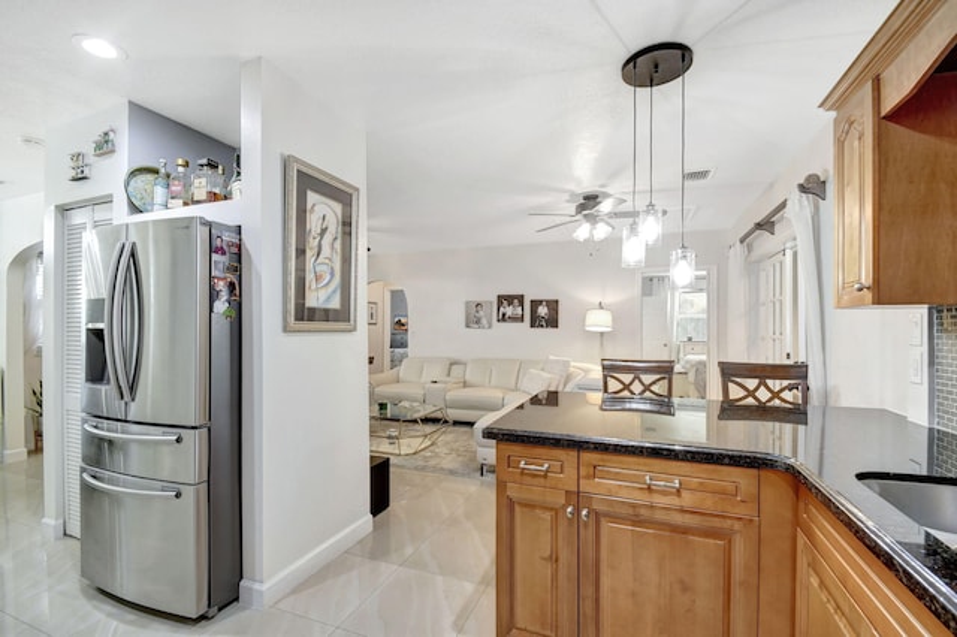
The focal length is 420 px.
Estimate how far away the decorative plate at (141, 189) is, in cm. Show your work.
Edges: (141, 166), (141, 212)
Physical span ~ 25.4 cm
Span in pixels = 212 - 166 = 46 px
Depth = focal length * physical span / span in pixels = 420 * 25.4 / 46 = 231.9 cm
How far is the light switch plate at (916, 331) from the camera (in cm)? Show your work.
Edges: (916, 311), (916, 346)
Physical span ~ 13.7 cm
Span in pixels = 346 - 311 = 35 px
Depth = focal length * physical span / span in pixels = 420 * 13.7 / 35 = 164.4 cm
